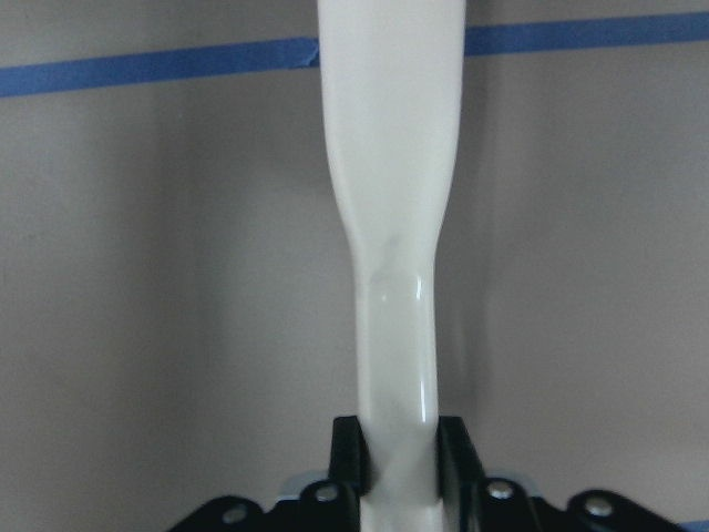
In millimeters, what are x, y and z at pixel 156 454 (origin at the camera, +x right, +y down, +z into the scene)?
(-93, 87, 239)

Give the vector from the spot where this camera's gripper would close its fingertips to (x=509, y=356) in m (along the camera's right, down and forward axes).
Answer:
(0.056, -0.018, 0.071)

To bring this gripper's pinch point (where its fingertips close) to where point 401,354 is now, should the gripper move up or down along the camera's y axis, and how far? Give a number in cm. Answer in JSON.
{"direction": "up", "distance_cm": 3.3}

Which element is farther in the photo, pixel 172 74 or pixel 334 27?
pixel 172 74

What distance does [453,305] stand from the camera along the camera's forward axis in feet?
0.727

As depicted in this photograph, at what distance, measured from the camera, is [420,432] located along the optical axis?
0.146m

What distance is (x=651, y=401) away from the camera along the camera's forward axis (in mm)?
242

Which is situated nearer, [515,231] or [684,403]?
[515,231]

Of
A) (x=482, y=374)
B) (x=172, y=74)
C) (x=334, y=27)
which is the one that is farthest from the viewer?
(x=482, y=374)

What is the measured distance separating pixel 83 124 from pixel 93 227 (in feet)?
0.130

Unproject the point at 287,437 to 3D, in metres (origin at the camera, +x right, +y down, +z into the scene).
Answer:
(-0.032, 0.079, 0.239)

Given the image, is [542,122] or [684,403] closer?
[542,122]

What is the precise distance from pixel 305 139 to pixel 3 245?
128 mm

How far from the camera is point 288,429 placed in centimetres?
23.7

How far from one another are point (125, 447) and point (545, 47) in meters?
0.246

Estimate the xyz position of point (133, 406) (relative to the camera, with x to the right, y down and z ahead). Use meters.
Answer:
(-0.100, 0.062, 0.230)

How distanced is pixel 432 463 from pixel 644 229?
0.148 meters

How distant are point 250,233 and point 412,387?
0.098 m

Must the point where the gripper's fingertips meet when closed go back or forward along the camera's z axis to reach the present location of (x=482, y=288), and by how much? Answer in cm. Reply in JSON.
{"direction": "forward", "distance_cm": 5.9}

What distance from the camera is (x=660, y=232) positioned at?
0.705 feet

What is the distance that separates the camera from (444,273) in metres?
0.217

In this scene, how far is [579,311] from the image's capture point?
0.739 feet

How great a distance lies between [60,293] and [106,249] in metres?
0.029

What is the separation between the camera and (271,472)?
0.245 meters

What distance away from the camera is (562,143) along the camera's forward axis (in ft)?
0.661

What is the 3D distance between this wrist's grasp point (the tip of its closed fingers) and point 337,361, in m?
0.072

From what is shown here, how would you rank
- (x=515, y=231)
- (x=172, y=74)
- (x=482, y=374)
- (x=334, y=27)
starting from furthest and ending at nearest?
(x=482, y=374), (x=515, y=231), (x=172, y=74), (x=334, y=27)
